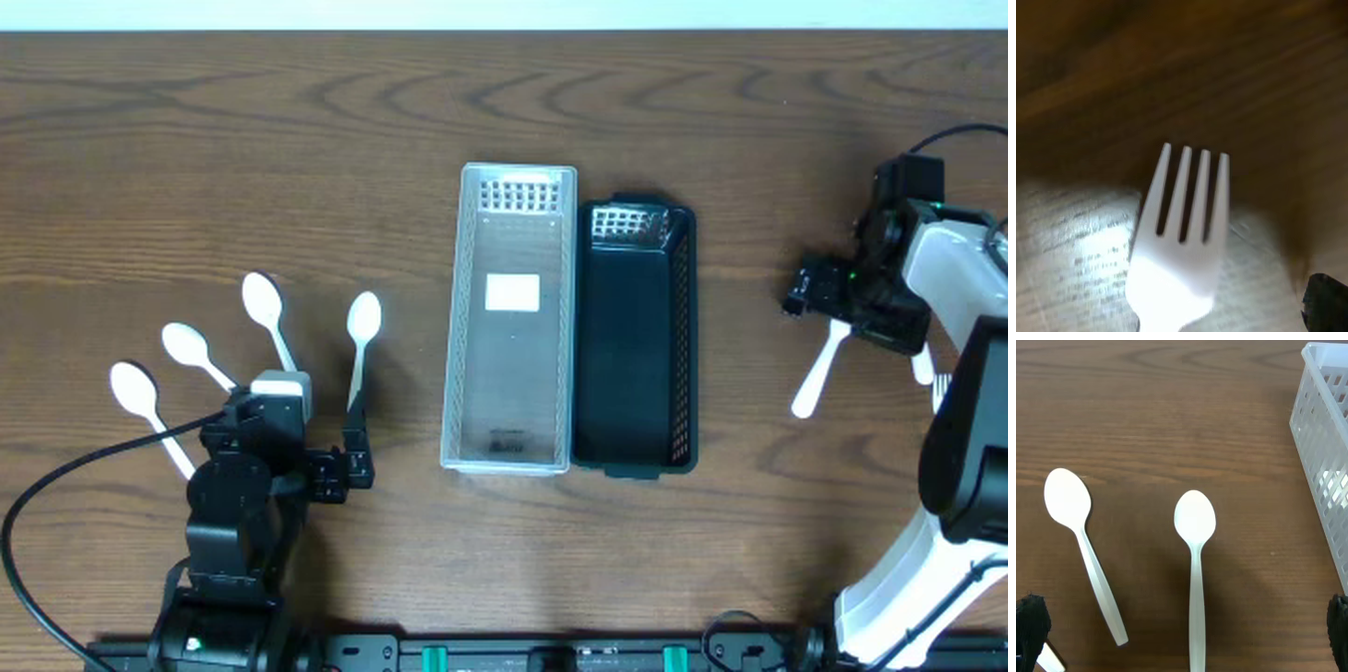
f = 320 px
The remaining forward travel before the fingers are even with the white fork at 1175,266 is 8 millimeters.
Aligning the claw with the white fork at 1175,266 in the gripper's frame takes 8 millimeters right and 4 millimeters up.
